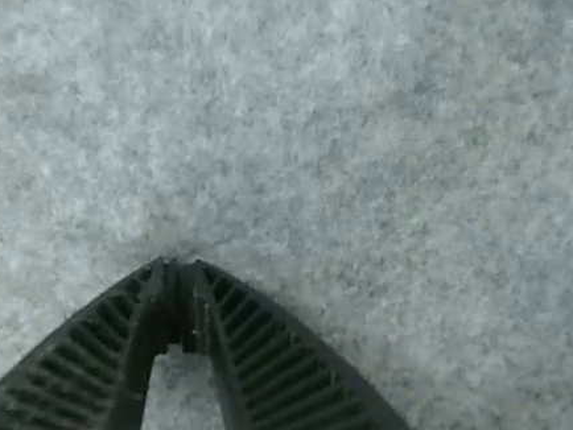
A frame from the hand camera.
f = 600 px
So how far is point (160, 205) from point (310, 4), in mm? Number only. 47
At what distance from the camera does point (462, 352) appear, in mm? Number only. 127
At what distance from the camera does point (384, 176) appear, in mm? Number only. 119
